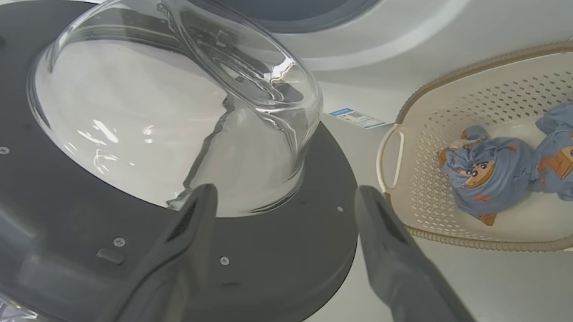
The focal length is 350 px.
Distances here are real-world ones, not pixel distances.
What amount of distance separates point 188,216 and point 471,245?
408 millimetres

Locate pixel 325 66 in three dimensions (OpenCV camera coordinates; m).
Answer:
(0.061, -0.156, 0.580)

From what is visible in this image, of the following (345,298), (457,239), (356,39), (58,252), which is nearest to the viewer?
(58,252)

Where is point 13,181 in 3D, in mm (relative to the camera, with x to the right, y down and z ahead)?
(-182, 14, 224)

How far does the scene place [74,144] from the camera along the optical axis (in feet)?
0.846

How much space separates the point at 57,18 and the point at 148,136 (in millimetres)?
194

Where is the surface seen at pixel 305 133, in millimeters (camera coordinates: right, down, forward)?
(18, -29, 362)

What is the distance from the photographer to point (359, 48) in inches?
20.89

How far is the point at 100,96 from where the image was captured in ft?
0.894

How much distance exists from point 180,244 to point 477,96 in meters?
0.554

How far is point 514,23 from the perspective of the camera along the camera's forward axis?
0.388 m

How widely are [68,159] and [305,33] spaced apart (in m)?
0.385

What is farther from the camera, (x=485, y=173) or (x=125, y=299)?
(x=485, y=173)

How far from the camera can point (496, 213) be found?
52.6 cm

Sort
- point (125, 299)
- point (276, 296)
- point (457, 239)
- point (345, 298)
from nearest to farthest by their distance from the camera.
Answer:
1. point (125, 299)
2. point (276, 296)
3. point (457, 239)
4. point (345, 298)

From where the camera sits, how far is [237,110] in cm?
31.7

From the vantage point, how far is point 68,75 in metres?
0.270

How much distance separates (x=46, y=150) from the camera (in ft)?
0.815

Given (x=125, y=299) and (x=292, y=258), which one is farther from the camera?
(x=292, y=258)

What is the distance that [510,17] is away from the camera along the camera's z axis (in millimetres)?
381

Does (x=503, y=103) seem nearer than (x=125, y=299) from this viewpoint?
No

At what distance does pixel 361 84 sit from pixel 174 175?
1.370 ft

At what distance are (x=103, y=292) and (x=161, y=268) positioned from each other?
0.544 ft
